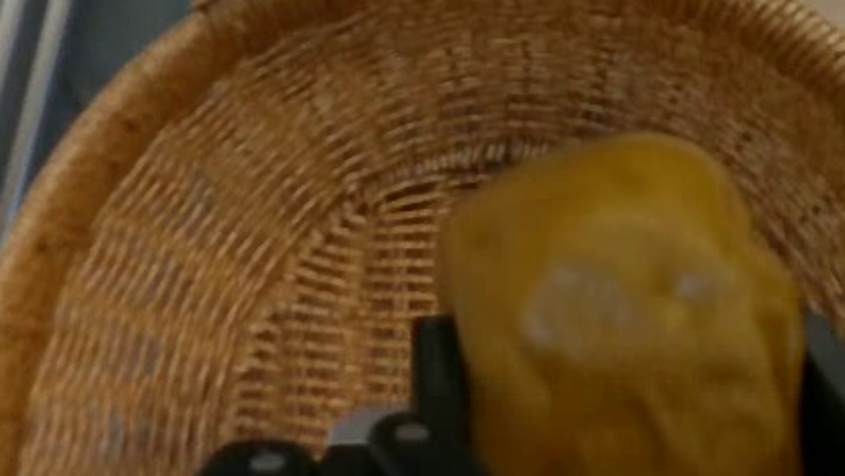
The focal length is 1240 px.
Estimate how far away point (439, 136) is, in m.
0.365
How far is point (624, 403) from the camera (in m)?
0.155
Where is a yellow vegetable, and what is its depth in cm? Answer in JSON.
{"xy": [612, 290], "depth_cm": 15.9}
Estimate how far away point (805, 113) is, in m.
0.297
